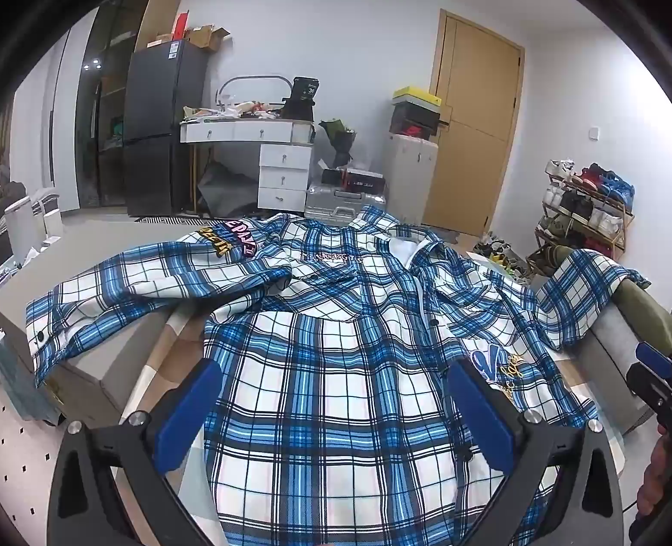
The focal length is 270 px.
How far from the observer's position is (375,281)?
0.401 metres

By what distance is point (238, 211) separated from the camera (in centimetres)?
164.0

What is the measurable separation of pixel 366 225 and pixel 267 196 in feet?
3.899

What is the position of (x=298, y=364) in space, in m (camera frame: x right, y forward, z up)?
(-0.035, 0.237, -0.085)

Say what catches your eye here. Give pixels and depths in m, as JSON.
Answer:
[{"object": "table", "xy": [162, 363], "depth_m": 0.210}, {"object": "blue-and-white plaid shirt", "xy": [343, 337], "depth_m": 0.286}]

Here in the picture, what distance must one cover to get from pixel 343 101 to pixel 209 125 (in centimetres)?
90.1

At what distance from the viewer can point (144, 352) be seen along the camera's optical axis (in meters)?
0.202

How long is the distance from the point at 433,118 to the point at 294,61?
102.3 cm

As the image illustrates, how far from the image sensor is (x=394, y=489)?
0.136 metres

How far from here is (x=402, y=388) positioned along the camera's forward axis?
0.223 m

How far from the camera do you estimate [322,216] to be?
1414 millimetres

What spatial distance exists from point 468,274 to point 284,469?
1.409ft

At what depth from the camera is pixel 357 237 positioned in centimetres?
53.2

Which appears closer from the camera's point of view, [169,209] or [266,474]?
[266,474]

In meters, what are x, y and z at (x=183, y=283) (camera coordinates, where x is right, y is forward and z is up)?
(-0.171, 0.264, -0.010)

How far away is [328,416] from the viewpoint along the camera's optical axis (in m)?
0.190

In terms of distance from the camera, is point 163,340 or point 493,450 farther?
point 163,340

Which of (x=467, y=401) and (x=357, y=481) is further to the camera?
(x=357, y=481)
